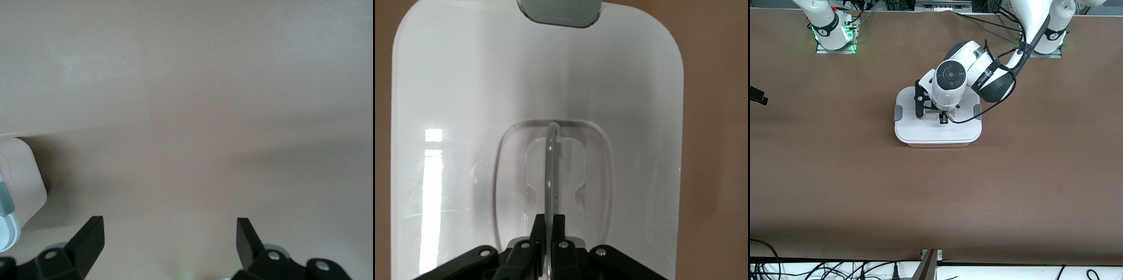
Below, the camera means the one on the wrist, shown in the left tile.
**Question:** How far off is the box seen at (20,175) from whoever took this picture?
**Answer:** Roughly 48.1 centimetres.

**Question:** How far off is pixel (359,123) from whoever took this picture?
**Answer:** Roughly 51.0 centimetres.

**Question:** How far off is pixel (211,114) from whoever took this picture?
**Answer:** Roughly 51.9 centimetres.

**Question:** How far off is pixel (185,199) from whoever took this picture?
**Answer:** Roughly 57.6 centimetres.

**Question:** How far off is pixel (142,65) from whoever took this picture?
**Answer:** Roughly 49.8 centimetres.

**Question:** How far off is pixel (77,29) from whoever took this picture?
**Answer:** Roughly 48.4 centimetres.

